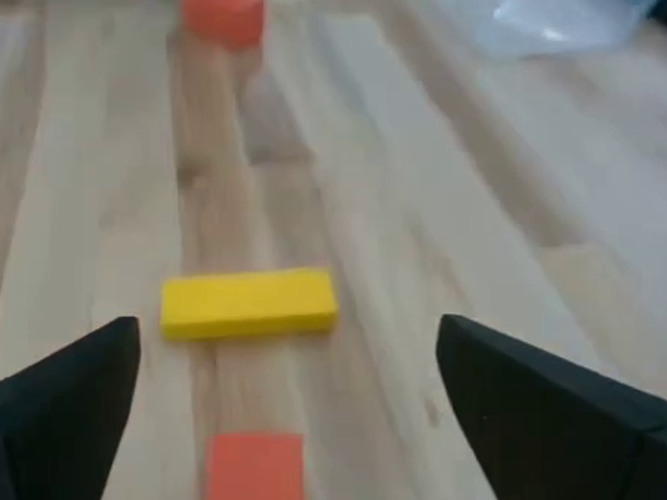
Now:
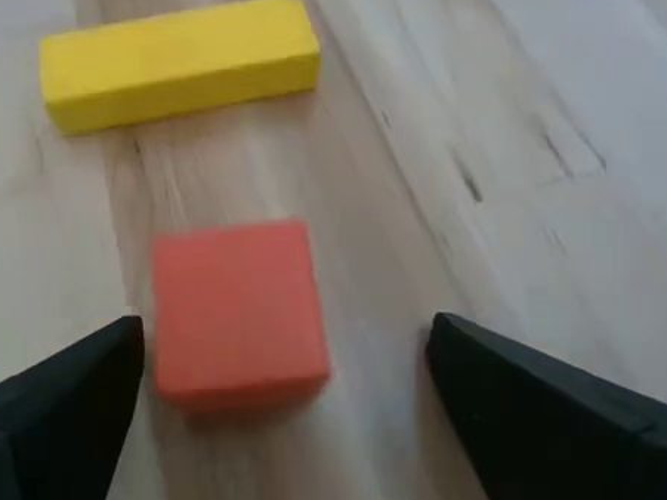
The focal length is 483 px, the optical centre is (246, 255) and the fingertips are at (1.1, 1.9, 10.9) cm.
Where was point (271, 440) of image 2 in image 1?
out of view
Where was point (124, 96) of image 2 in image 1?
[212, 326]
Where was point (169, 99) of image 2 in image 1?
[239, 330]
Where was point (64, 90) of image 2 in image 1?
[175, 319]
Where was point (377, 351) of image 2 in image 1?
out of view
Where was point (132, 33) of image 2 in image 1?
[222, 286]
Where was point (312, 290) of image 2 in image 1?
[301, 488]
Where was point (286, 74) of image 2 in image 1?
[314, 321]
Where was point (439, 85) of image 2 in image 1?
[416, 339]
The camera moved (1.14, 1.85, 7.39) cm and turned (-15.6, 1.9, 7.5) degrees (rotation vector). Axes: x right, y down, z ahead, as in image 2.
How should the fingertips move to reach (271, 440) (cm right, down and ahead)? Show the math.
In image 1: out of view, so can't triangulate
Estimated depth ~ 10.3 cm
Right of the camera = (x - centre x) * depth / focal length = (271 - 246) * 10.3 / 483 = 0.5 cm
Down from the camera = (y - centre y) * depth / focal length = (440 - 255) * 10.3 / 483 = 3.9 cm
From the fingertips = (right, down, depth) - fingertips = (0.5, 3.9, 10.3) - (1.1, 1.9, 10.9) = (-0.6, 2.0, -0.6) cm
Between the fingers? maybe
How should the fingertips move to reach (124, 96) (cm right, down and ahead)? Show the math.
In image 1: (212, 326)
Lens distortion: small
With the camera's turn undone = (212, 326) rotated by (15.6, -1.9, -7.5) degrees = (197, 199)
Parallax in y = 199 - 96 = 103 px
Pixels from centre = 199 - 255 = -56 px
Depth = (focal length * move down - pixels from centre * move ahead) / parallax = (483 * 1.85 - (-56) * 7.39) / 103 = (893.55 - (-413.84)) / 103 = 1307.39 / 103 = 12.7 cm
Right of the camera = (x - centre x) * depth / focal length = (124 - 246) * 12.7 / 483 = -3.2 cm
Down from the camera = (y - centre y) * depth / focal length = (96 - 255) * 12.7 / 483 = -4.2 cm
From the fingertips = (right, down, depth) - fingertips = (-3.2, -4.2, 12.7) - (1.1, 1.9, 10.9) = (-4.3, -6.1, 1.8) cm
Between the fingers? no
